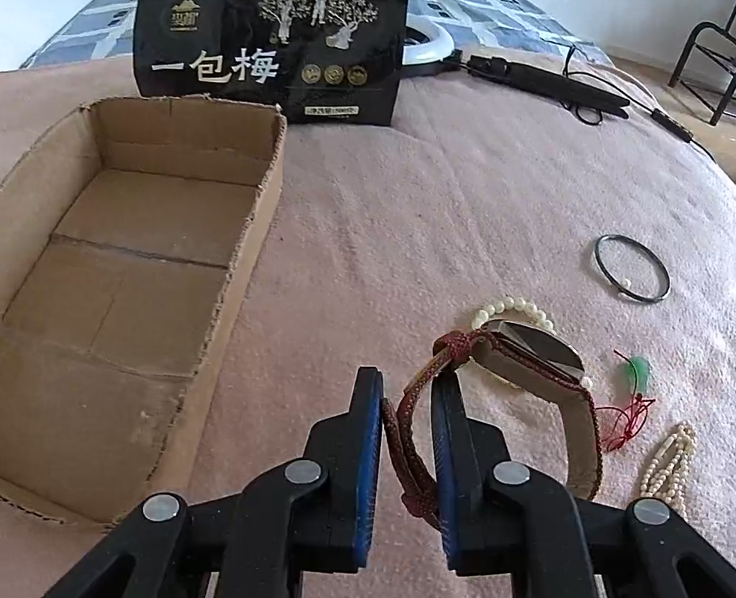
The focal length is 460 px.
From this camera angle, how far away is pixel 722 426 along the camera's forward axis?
0.232 m

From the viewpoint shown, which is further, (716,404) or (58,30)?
(58,30)

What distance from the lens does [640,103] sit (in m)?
0.536

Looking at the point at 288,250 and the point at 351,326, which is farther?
the point at 288,250

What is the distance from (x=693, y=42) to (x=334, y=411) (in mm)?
2118

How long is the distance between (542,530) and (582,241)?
0.996 ft

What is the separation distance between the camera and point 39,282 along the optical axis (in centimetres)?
24.2

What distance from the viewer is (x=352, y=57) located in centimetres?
34.5

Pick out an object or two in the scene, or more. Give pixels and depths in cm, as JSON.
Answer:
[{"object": "open cardboard box", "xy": [89, 274], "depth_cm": 25.1}]

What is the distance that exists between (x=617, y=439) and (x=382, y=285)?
0.166 m

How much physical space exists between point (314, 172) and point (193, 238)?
0.364 ft

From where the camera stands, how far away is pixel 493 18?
0.724 meters

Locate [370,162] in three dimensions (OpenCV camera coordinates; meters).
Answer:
(0.001, -0.108, 0.355)

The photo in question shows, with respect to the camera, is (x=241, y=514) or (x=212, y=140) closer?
(x=241, y=514)

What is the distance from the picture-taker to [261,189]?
22.4 cm

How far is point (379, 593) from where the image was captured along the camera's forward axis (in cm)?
17.3

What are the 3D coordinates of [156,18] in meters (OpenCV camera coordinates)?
(-0.183, -0.229, 0.303)

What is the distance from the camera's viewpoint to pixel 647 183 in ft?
1.303
